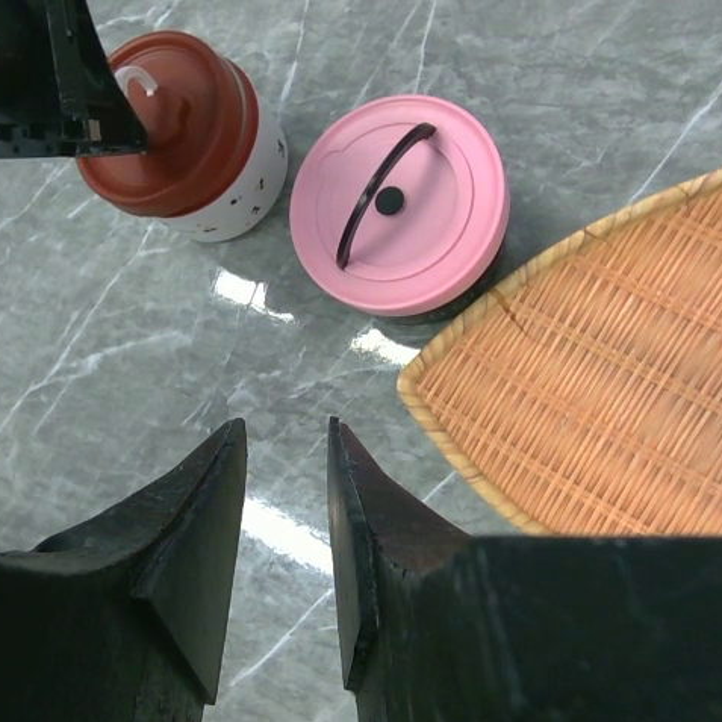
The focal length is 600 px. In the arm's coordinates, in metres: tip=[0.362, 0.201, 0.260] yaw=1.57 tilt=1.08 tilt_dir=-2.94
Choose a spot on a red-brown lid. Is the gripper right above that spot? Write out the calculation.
Red-brown lid: pixel (200, 120)
Spot straight below the gripper: (438, 450)
Offset right in the picture ≈ -0.120 m
Offset up in the picture ≈ 0.197 m
Picture right, in the arm's axes = (cos(yaw), sin(yaw)) = (cos(1.57), sin(1.57)) = (0.001, 1.000)
Picture up, in the arm's axes = (-sin(yaw), cos(yaw)) = (-1.000, 0.001)
Move = offset right × picture right + offset up × picture up = -0.120 × (0.001, 1.000) + 0.197 × (-1.000, 0.001) = (-0.197, -0.120) m
Target = tip + move = (0.362, 0.201) + (-0.197, -0.120) = (0.165, 0.081) m
Distance to move = √((-0.197)² + (-0.120)²) = 0.231 m
Lined up (within 0.02 m)? 0.231 ≥ 0.02, so no
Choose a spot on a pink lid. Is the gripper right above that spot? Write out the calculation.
Pink lid: pixel (420, 256)
Spot straight below the gripper: (438, 450)
Offset right in the picture ≈ 0.006 m (measured in the arm's xy plane; from this camera angle, the point appears left of the landing spot)
Offset up in the picture ≈ 0.102 m
Picture right, in the arm's axes = (cos(yaw), sin(yaw)) = (cos(1.57), sin(1.57)) = (0.001, 1.000)
Picture up, in the arm's axes = (-sin(yaw), cos(yaw)) = (-1.000, 0.001)
Move = offset right × picture right + offset up × picture up = 0.006 × (0.001, 1.000) + 0.102 × (-1.000, 0.001) = (-0.102, 0.006) m
Target = tip + move = (0.362, 0.201) + (-0.102, 0.006) = (0.260, 0.207) m
Distance to move = √((-0.102)² + 0.006²) = 0.102 m
Lined up (within 0.02 m)? 0.102 ≥ 0.02, so no
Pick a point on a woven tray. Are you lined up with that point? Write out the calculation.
Woven tray: pixel (601, 394)
Spot straight below the gripper: (438, 450)
Offset right in the picture ≈ 0.096 m
Offset up in the picture ≈ 0.031 m
Picture right, in the arm's axes = (cos(yaw), sin(yaw)) = (cos(1.57), sin(1.57)) = (0.001, 1.000)
Picture up, in the arm's axes = (-sin(yaw), cos(yaw)) = (-1.000, 0.001)
Move = offset right × picture right + offset up × picture up = 0.096 × (0.001, 1.000) + 0.031 × (-1.000, 0.001) = (-0.031, 0.096) m
Target = tip + move = (0.362, 0.201) + (-0.031, 0.096) = (0.331, 0.297) m
Distance to move = √((-0.031)² + 0.096²) = 0.101 m
Lined up (within 0.02 m)? 0.101 ≥ 0.02, so no
